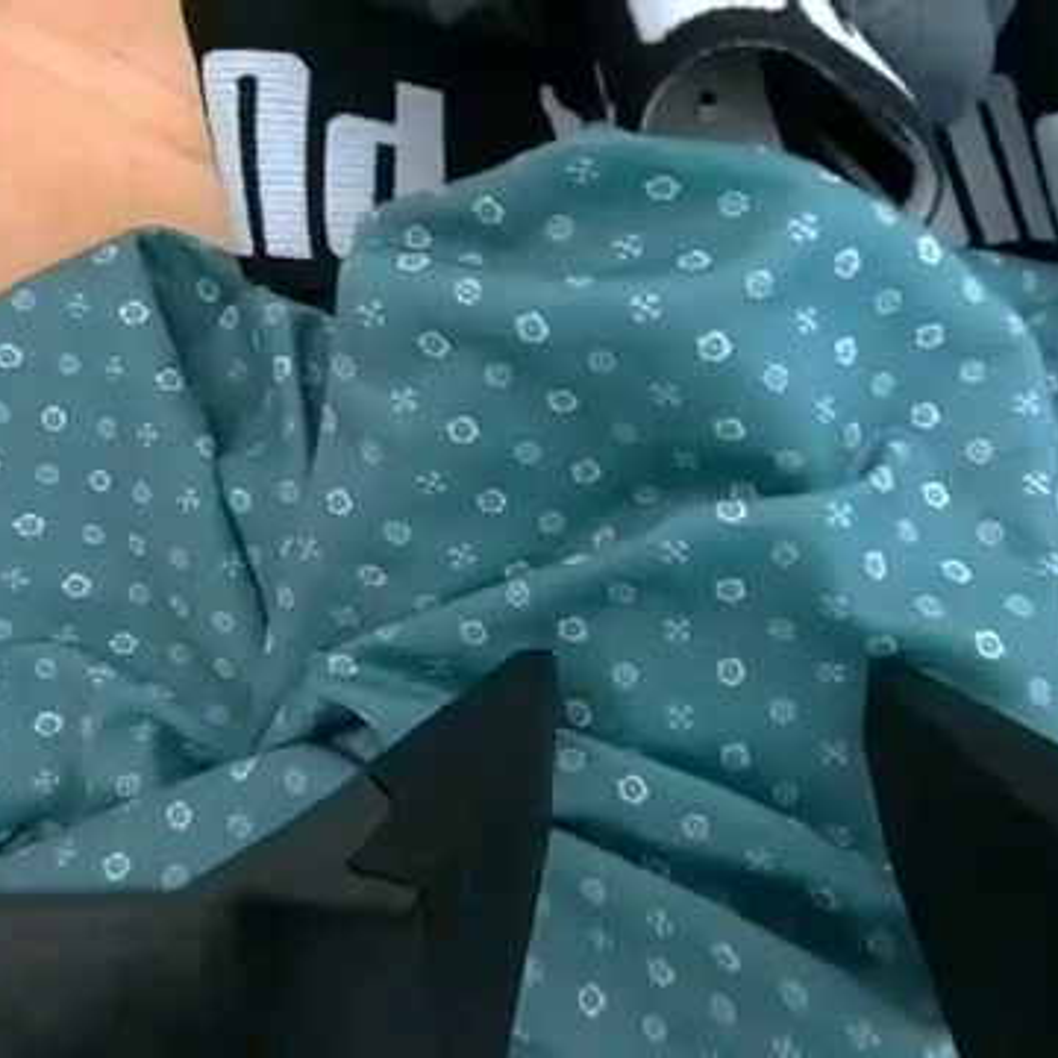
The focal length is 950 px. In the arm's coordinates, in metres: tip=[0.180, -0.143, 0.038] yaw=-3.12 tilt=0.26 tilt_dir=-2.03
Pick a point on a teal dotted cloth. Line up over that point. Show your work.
Teal dotted cloth: pixel (562, 468)
Where the gripper would land: (721, 696)
Error right in the image ≈ -0.017 m
Error up in the image ≈ 0.026 m
Image right, in the arm's axes = (cos(yaw), sin(yaw)) = (cos(-3.12), sin(-3.12)) = (-1.000, -0.022)
Image up, in the arm's axes = (-sin(yaw), cos(yaw)) = (0.022, -1.000)
Move = error right × image right + error up × image up = -0.017 × (-1.000, -0.022) + 0.026 × (0.022, -1.000) = (0.018, -0.026) m
New position = tip + move = (0.180, -0.143) + (0.018, -0.026) = (0.198, -0.169) m
Length of the move = √(0.018² + (-0.026)²) = 0.032 m
Lined up to begin with (within 0.02 m)? 0.032 ≥ 0.02, so no
